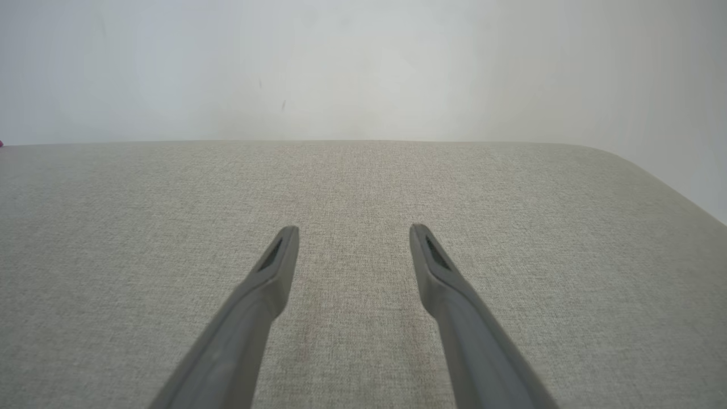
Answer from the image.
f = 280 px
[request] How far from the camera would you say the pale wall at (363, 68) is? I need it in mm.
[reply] 438 millimeters.
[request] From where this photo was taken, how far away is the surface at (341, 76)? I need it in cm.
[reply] 44.6 centimeters or so.
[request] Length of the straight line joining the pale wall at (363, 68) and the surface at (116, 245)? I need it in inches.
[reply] It comes to 15.8 inches.
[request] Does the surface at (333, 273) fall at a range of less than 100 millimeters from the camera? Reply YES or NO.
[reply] NO
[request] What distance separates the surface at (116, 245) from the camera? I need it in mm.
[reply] 188 millimeters, roughly.
